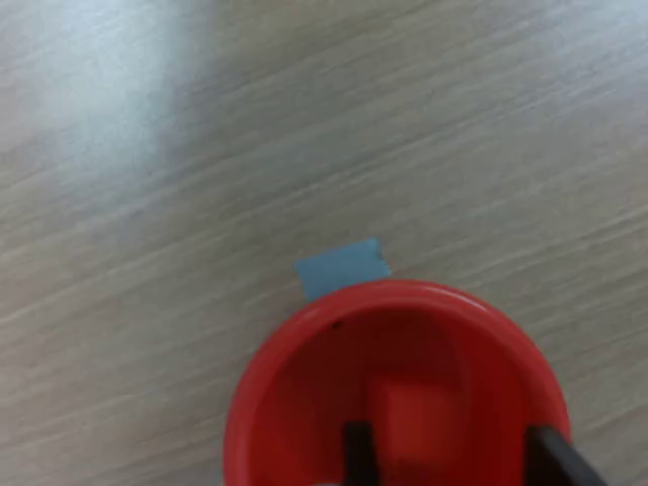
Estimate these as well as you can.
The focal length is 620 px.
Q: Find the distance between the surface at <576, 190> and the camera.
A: Looks like 9.6 inches.
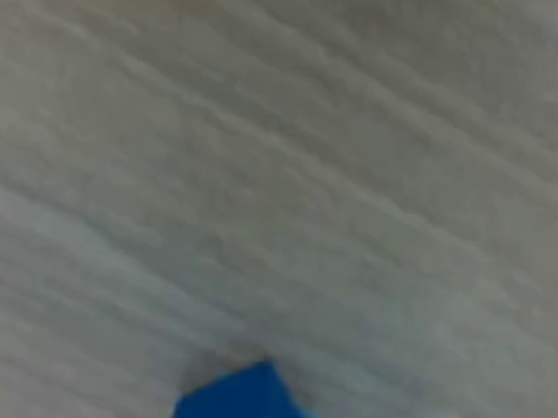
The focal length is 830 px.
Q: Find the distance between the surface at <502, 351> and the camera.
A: Looks like 7.6 inches.
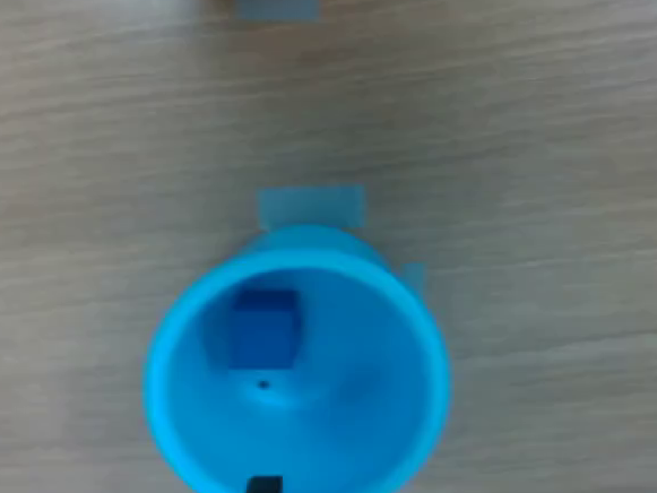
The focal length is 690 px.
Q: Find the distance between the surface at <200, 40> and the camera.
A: Looks like 10.6 inches.
